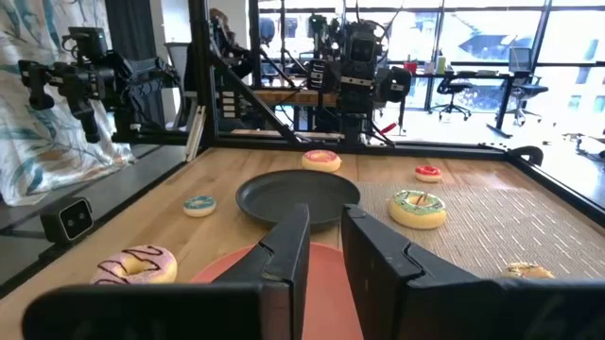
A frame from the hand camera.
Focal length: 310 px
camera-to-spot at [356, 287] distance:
9 centimetres
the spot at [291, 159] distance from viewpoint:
72 centimetres
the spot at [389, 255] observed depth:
7 centimetres
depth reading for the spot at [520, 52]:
394 centimetres
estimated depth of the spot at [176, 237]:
42 centimetres
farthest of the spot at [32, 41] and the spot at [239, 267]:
The spot at [32, 41]
